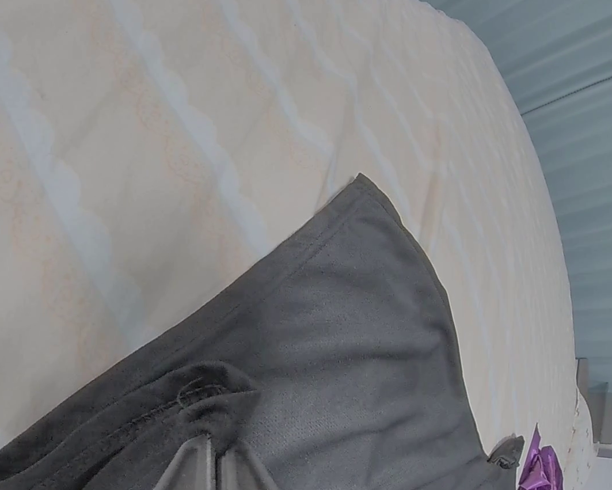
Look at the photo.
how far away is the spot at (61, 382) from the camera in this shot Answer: Close to 0.08m.
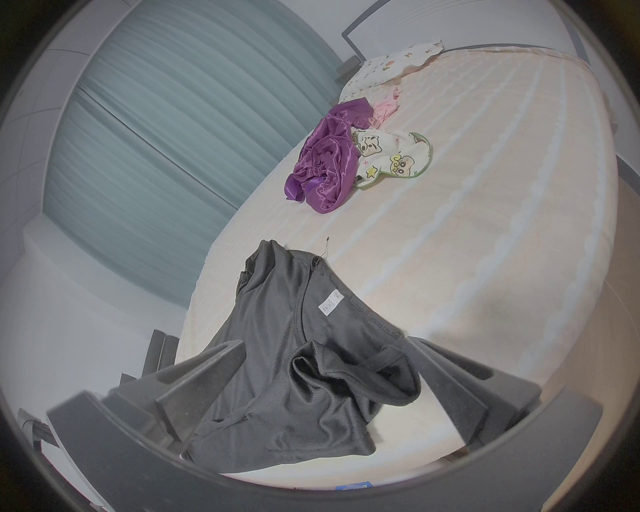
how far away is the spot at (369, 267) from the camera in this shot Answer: Close to 0.20m.
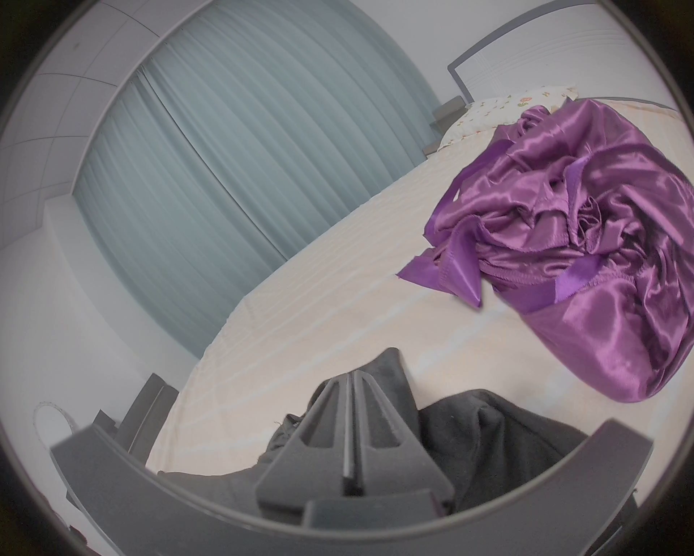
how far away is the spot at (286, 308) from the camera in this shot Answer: Close to 0.44m.
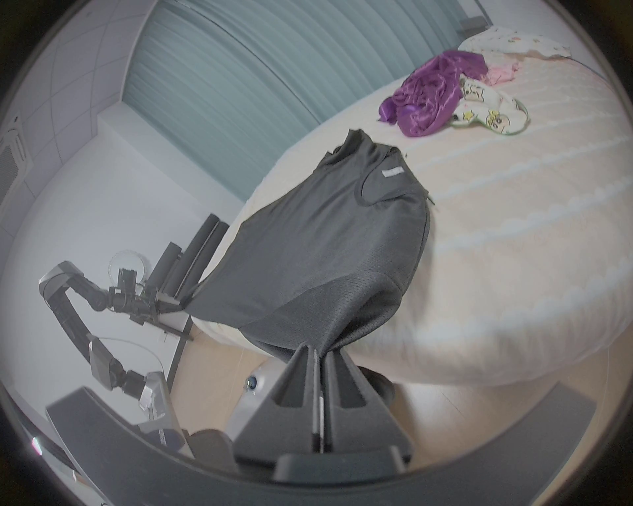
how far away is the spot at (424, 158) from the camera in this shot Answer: Close to 0.22m.
